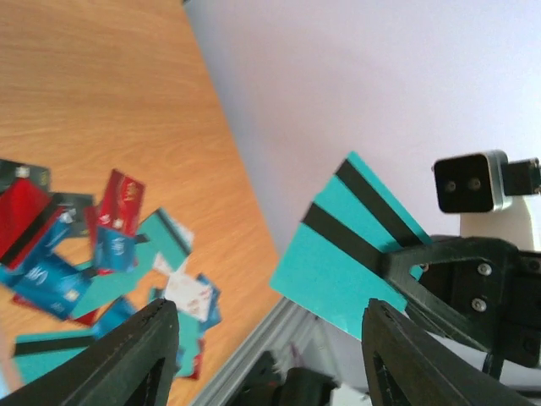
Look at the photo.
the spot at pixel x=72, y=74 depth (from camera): 43.3 centimeters
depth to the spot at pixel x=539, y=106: 51.1 centimeters
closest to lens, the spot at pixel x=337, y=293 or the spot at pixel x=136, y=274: the spot at pixel x=337, y=293
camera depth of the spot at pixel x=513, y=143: 53.5 centimeters
